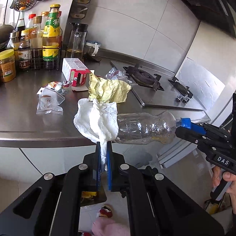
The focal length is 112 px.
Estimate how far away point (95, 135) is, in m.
0.12
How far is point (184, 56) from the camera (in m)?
0.78
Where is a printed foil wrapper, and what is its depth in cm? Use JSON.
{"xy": [57, 86], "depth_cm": 23.3}
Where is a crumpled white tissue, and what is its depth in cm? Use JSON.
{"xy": [97, 121], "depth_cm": 12.9}
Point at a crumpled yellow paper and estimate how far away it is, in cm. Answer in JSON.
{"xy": [109, 89], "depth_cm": 30.6}
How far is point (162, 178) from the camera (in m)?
0.06
